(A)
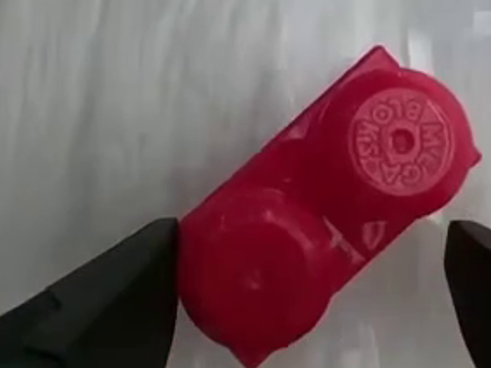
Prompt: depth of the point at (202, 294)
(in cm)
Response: 9.8 cm

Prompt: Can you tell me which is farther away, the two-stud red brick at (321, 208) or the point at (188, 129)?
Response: the point at (188, 129)

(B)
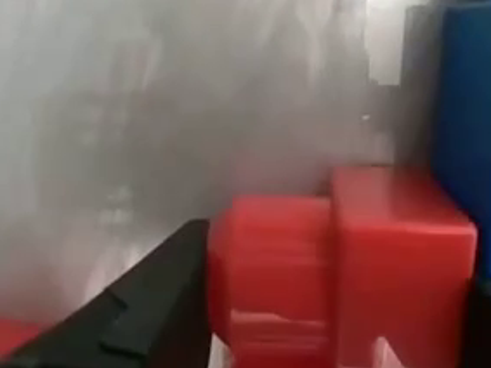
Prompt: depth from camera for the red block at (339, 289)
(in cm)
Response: 8.1 cm

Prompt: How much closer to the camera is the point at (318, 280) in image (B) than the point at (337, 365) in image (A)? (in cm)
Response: 4.7 cm

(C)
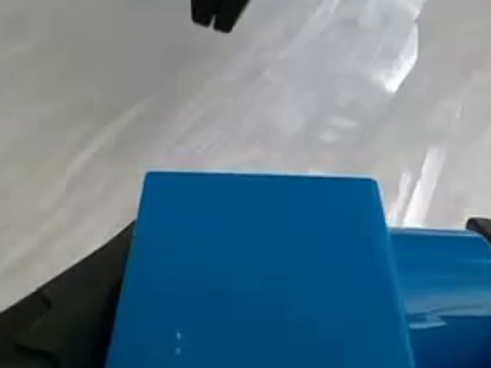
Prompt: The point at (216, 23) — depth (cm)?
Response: 11.7 cm

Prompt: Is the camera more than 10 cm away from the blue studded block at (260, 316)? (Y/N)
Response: N

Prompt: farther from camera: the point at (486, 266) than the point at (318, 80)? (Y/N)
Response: N

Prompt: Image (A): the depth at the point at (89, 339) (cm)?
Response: 6.6 cm

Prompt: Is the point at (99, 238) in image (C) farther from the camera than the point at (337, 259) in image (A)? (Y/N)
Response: Y

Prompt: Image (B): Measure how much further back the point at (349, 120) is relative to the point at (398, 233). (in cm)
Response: 3.1 cm

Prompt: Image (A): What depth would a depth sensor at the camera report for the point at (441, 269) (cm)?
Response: 13.0 cm

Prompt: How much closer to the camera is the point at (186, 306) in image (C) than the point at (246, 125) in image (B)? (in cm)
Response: 4.0 cm

